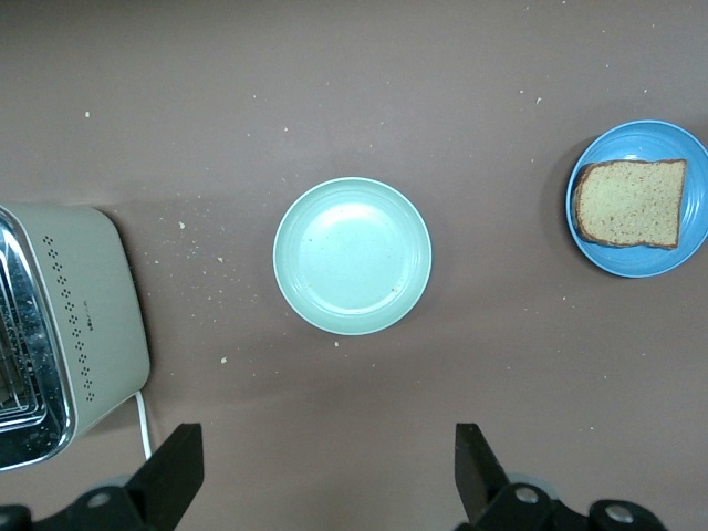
How far ahead of the fingertips, along the approach axis, is the toaster, in inches? Just the number.
9.3
how much to nudge the hand left or right for the toaster
(Unit: inches) Just the number. Count right as positive.
-10.2
